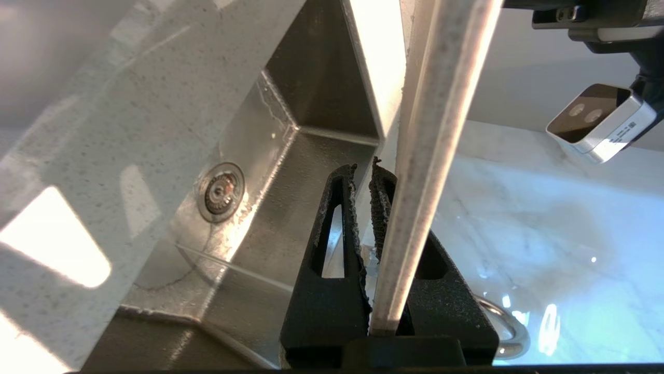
Input: Range to the point at column 557, row 326, in centimetres?
Output: 58.1 cm
Input: How far away does the point at column 63, row 305 sit from the point where this was shot, in centimetres?
Output: 20.9 cm
Input: What's the depth of the point at column 298, row 147 in this frame, in centimetres?
Output: 76.7 cm
